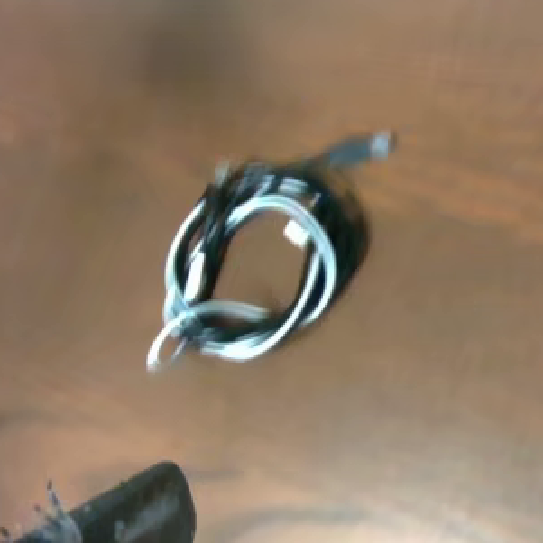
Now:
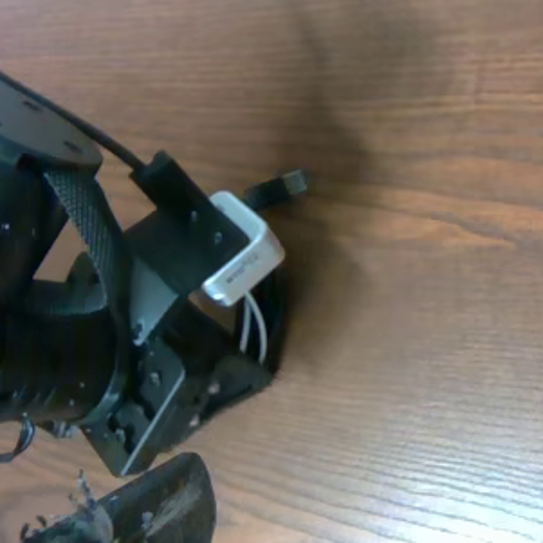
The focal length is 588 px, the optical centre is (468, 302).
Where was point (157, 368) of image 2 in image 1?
moved
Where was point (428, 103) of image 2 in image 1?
[524, 108]
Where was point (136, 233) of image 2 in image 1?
moved
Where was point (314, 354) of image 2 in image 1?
[367, 317]
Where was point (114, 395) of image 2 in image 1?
moved
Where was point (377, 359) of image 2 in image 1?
[432, 331]
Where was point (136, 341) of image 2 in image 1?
moved
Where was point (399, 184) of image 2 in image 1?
[483, 173]
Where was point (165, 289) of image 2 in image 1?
moved
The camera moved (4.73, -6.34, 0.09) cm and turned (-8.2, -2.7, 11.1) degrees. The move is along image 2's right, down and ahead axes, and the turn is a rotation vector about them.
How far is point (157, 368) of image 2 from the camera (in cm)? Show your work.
Same point in image 1: it moved, so can't triangulate
Depth by eye ≈ 26.4 cm
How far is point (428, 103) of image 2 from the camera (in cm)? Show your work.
Same point in image 1: (524, 108)
Lens distortion: small
With the camera's turn undone = (524, 108) rotated by (8.2, 2.7, -11.1) degrees = (507, -2)
Parallax in y = -2 - 103 = -105 px
Pixels from centre = -2 - 302 = -304 px
Depth = (focal length · move down - pixels from centre · move ahead) / parallax = (588 · (-6.34) - (-304) · 0.09) / (-105) = (-3727.92 - (-27.36)) / (-105) = -3700.56 / (-105) = 35.2 cm
